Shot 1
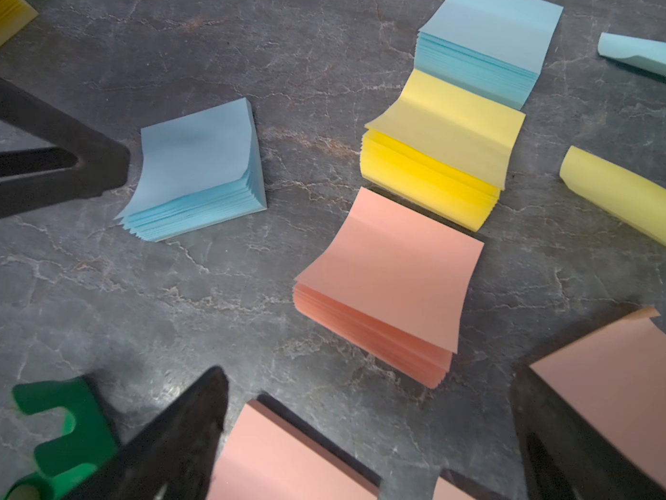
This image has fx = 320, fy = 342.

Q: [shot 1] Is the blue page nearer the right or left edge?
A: right
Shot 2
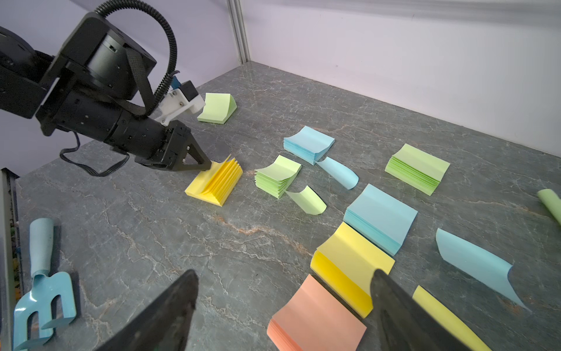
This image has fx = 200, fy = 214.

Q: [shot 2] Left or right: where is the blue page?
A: right
